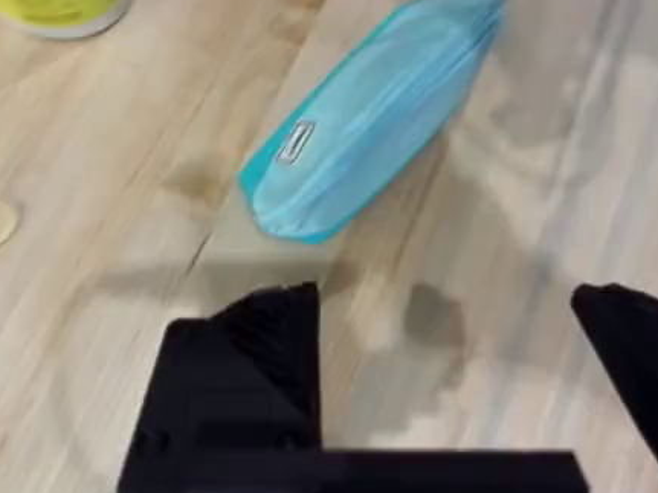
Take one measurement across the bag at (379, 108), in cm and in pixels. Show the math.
Actual span ≈ 7.9 cm
Edge pixels: (337, 66), (419, 148)
Span in pixels = √((419 − 337)² + (148 − 66)²) = 116 px
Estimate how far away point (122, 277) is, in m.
0.383
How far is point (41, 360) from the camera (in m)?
0.368
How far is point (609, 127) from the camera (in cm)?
46.3
